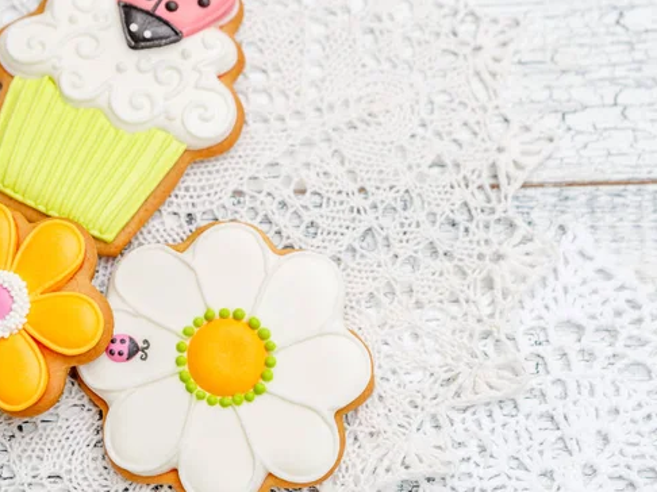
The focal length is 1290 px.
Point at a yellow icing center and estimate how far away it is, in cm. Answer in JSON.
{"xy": [226, 357], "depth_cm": 36.9}
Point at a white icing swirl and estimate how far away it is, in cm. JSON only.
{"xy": [122, 68], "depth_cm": 38.8}
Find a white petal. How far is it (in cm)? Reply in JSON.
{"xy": [323, 372], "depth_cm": 37.1}
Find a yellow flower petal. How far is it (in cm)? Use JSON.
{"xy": [65, 322], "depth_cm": 36.1}
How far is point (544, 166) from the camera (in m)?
0.403
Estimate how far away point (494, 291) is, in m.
0.388
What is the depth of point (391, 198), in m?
0.395
